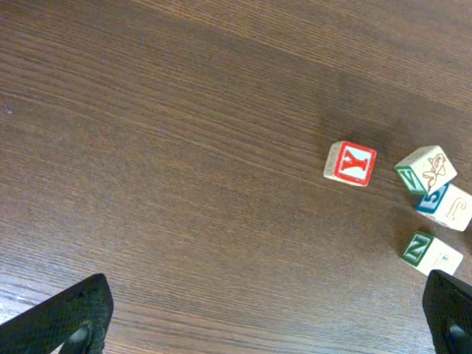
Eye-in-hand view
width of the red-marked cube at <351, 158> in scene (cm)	4
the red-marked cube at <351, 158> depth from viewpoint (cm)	25
